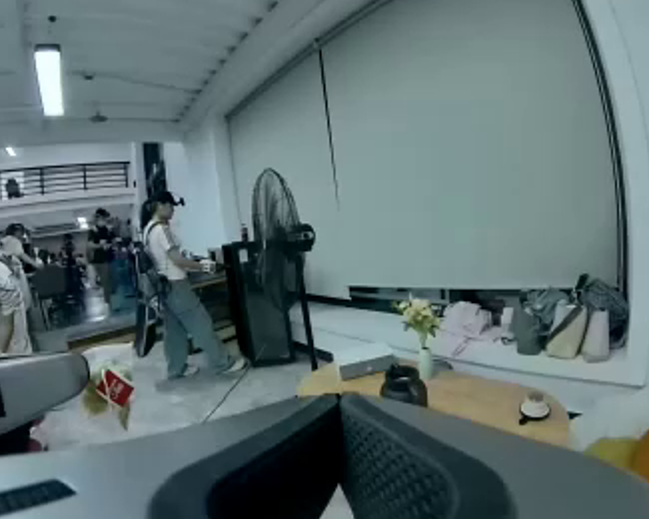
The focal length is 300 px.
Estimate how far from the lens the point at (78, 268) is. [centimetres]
~380.0 centimetres
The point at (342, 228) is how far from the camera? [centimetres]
~224.2 centimetres
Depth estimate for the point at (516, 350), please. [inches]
~49.4 inches
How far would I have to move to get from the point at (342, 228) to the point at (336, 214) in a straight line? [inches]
~4.6 inches
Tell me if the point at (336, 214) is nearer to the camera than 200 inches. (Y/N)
Y
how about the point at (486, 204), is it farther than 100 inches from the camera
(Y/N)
N
